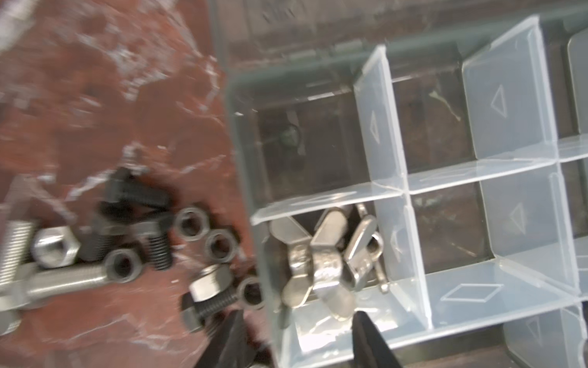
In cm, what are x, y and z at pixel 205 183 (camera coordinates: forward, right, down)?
(17.8, -5.9, 0.0)

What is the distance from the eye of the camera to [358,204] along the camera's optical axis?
0.154 meters

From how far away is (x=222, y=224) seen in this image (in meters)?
0.180

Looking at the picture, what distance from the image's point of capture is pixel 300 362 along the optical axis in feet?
0.408

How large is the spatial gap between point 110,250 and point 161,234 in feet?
0.122

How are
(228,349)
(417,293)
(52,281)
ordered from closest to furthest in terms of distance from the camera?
(228,349) → (417,293) → (52,281)

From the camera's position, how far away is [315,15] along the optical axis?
170 millimetres

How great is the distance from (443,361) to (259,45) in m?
0.239

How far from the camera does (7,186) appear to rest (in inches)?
7.09

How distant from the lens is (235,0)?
17.0cm

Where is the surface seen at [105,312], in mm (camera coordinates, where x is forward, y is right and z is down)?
(183, -127, 81)

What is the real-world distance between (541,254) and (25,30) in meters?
0.335

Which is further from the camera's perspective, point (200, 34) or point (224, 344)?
point (200, 34)

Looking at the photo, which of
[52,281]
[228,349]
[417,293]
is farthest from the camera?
[52,281]

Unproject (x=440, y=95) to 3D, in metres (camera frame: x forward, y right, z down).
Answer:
(0.172, 0.099, -0.056)

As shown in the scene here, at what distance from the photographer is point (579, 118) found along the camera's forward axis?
6.69 inches

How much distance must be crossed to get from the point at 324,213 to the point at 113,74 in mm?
162

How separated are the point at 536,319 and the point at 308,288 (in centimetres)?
13.3

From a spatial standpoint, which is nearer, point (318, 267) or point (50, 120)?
point (318, 267)

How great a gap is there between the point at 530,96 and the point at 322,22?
12.3 centimetres

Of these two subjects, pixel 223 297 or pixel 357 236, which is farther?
pixel 223 297

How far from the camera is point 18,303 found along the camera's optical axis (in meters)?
0.159

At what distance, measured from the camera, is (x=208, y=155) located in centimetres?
17.7
